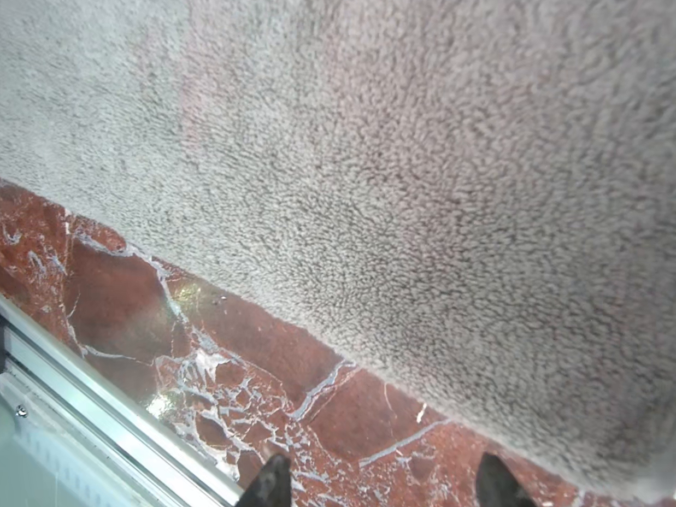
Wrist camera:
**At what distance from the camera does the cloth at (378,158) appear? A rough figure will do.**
0.12 m

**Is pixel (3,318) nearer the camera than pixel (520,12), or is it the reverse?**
pixel (520,12)

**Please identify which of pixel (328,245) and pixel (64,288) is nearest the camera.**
pixel (328,245)

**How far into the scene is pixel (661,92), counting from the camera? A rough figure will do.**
0.08 m

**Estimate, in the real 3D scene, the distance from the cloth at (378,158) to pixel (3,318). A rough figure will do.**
0.31 m

